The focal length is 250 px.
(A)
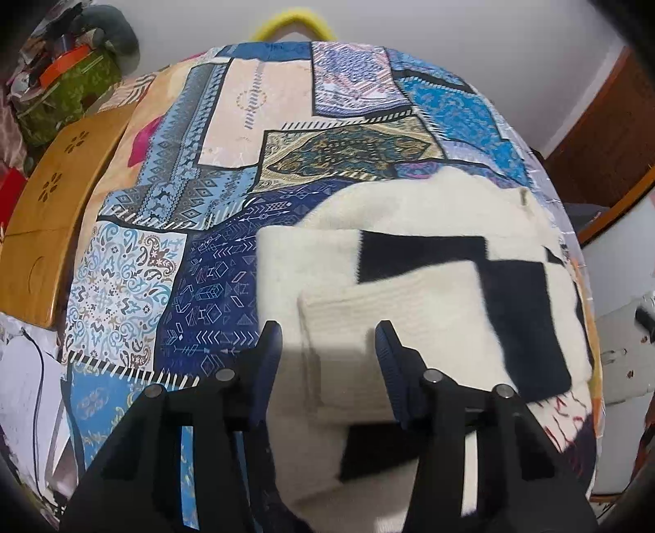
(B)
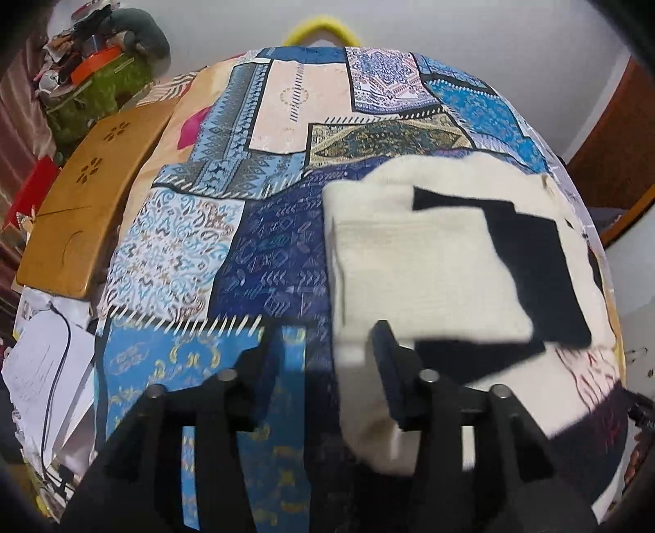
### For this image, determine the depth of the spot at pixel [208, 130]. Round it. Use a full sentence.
As far as I can tell, the spot at pixel [208, 130] is 32 centimeters from the camera.

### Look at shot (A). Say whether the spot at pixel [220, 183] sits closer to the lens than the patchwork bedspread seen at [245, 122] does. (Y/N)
Y.

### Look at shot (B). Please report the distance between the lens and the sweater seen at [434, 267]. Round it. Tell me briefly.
The sweater seen at [434, 267] sits 14 centimeters from the camera.

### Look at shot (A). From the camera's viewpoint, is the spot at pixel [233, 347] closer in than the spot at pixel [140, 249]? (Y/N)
Y.

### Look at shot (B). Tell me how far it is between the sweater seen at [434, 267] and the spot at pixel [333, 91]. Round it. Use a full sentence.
From the sweater seen at [434, 267] to the spot at pixel [333, 91] it is 41 centimeters.

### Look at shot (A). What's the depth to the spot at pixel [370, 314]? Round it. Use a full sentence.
In camera coordinates, the spot at pixel [370, 314] has a depth of 13 centimeters.

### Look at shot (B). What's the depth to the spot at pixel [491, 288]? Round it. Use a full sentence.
The camera is separated from the spot at pixel [491, 288] by 13 centimeters.

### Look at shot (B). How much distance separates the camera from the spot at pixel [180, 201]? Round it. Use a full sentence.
The camera sees the spot at pixel [180, 201] at a depth of 23 centimeters.

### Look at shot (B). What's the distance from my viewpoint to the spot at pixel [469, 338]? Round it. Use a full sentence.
In camera coordinates, the spot at pixel [469, 338] has a depth of 12 centimeters.

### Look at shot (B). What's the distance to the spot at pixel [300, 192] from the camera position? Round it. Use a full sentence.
The range from the camera to the spot at pixel [300, 192] is 22 centimeters.

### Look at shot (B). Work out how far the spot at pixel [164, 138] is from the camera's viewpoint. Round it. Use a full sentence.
The camera sees the spot at pixel [164, 138] at a depth of 35 centimeters.

